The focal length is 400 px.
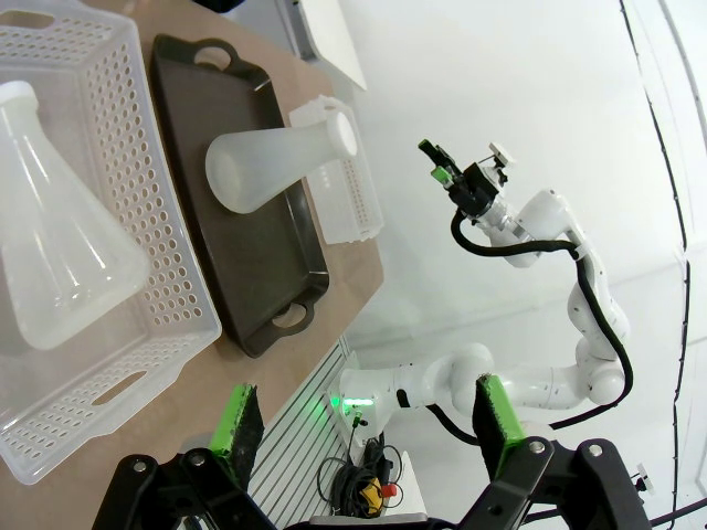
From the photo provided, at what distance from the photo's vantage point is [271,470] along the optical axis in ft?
2.254

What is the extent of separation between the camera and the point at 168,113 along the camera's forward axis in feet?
1.234

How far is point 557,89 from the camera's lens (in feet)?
4.513

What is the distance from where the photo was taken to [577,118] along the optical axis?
4.522ft

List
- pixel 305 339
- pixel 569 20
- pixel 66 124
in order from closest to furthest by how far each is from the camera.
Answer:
pixel 66 124
pixel 305 339
pixel 569 20

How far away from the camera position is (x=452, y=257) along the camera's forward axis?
174.0 centimetres

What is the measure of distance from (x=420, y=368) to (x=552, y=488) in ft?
3.139

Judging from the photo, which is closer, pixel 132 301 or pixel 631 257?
pixel 132 301

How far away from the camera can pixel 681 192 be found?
1.267 meters

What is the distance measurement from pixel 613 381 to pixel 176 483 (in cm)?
88.4

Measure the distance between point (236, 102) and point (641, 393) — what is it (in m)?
2.029

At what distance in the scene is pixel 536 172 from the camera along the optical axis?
1.510 metres

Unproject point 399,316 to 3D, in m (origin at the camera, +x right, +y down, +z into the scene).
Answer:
(0.222, 0.222, 1.901)

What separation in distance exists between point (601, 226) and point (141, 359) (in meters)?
1.710

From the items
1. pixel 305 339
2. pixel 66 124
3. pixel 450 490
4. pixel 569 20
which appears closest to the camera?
pixel 66 124

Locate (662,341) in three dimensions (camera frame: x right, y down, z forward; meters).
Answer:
(1.429, 0.331, 1.435)

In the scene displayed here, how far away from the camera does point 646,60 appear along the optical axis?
1181 millimetres

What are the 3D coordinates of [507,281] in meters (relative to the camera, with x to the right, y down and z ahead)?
(0.684, 0.048, 1.681)

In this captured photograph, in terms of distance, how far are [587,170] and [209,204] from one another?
1535mm

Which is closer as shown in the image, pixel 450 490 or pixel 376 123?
pixel 376 123

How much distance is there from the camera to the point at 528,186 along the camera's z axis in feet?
5.041

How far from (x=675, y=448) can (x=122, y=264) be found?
2484 millimetres

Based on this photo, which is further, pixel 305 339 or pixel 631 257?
pixel 631 257
